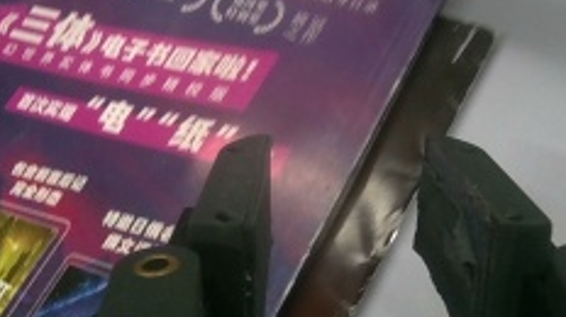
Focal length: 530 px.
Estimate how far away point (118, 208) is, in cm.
16.4
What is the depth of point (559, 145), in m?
0.148
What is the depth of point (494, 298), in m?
0.072
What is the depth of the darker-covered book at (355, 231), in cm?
14.1
